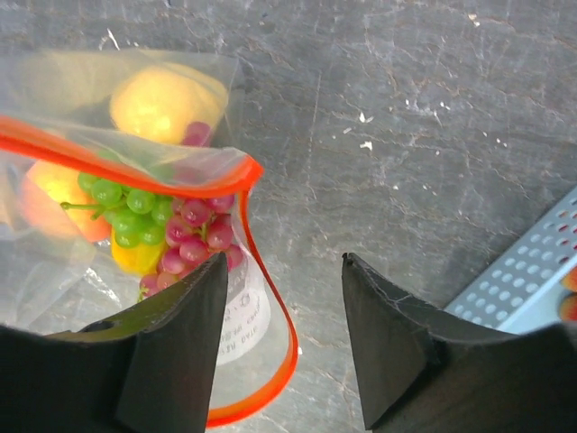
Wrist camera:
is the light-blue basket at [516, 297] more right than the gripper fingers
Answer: yep
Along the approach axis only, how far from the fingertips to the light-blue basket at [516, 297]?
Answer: 35 mm in the pointing direction.
